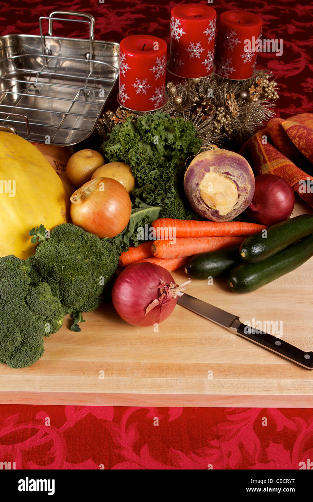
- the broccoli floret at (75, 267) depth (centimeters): 77
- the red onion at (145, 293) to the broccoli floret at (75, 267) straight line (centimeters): 10
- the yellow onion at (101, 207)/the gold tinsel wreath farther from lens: gold tinsel wreath
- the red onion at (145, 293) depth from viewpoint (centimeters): 75
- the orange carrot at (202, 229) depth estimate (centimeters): 90
